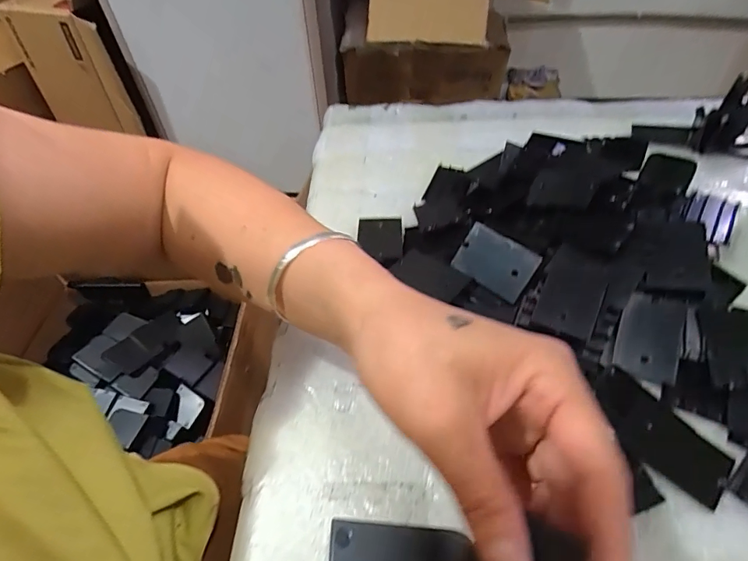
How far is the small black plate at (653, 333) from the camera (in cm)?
29.1
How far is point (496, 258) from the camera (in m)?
0.325
